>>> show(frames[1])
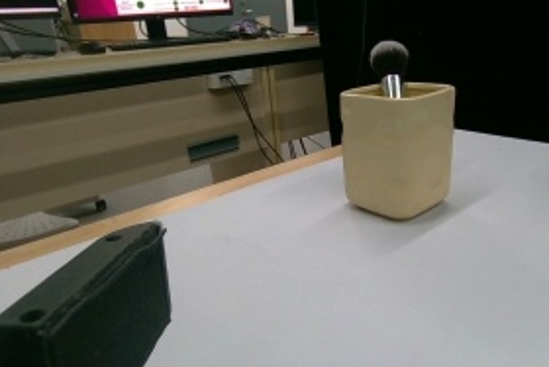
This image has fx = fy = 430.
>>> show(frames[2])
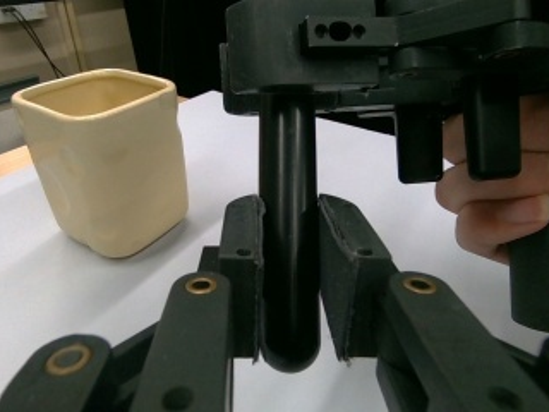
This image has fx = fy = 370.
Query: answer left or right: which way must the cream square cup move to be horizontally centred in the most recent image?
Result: Right.
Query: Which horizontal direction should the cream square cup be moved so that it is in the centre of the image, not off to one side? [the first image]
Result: Left.
